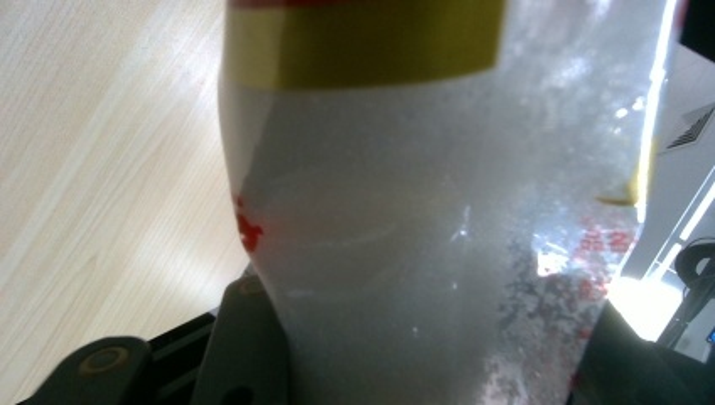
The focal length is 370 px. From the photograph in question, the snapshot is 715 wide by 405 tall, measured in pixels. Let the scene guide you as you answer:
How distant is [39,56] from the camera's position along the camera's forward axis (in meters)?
0.161

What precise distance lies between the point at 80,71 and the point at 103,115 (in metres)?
0.032

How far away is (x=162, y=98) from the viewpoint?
0.794 ft

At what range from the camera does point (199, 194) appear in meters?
0.365

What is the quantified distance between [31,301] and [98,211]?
0.072 meters

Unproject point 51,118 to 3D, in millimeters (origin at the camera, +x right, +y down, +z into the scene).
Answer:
(-154, -42, 183)

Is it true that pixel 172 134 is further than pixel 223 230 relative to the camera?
No

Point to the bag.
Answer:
(439,210)

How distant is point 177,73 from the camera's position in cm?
24.1

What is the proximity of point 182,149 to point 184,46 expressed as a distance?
3.57 inches

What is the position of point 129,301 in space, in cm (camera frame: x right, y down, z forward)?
(-22.7, 9.9, 36.3)

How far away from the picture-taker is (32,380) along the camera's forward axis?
0.297 metres

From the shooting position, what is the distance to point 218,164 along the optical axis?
0.361 meters

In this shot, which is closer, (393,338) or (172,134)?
(393,338)

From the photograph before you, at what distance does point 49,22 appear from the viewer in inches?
6.20

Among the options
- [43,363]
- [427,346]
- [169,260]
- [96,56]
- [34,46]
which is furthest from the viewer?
[169,260]

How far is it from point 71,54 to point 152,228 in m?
0.185

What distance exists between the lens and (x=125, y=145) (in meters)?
0.237
